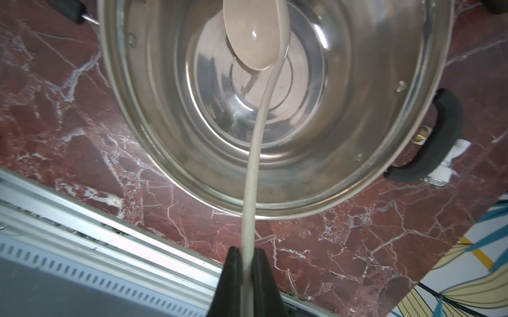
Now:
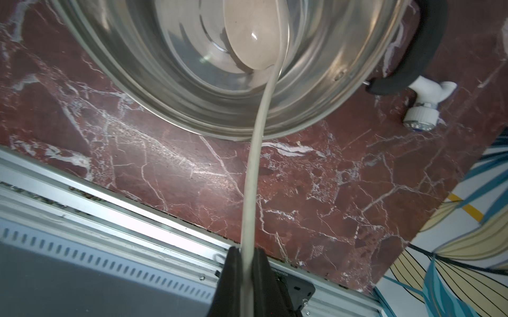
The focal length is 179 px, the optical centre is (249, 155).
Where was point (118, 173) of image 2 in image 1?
[146, 213]
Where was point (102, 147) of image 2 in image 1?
[134, 190]
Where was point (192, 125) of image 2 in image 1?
[229, 206]
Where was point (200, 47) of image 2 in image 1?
[228, 106]
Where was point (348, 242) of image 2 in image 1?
[356, 280]
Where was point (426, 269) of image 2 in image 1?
[433, 309]
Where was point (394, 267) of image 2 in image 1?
[401, 305]
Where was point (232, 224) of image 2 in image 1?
hidden
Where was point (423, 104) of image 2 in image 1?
hidden
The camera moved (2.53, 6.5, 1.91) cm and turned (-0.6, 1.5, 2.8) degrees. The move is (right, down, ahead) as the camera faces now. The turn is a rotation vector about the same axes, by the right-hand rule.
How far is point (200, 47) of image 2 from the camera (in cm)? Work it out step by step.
In image 1: (228, 106)
Lens distortion: small, but non-square pixels can throw off triangulation
Depth ≈ 23.1 cm
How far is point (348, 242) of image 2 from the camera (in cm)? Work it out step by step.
In image 1: (356, 280)
Lens distortion: small, but non-square pixels can throw off triangulation
Depth ≈ 36.4 cm
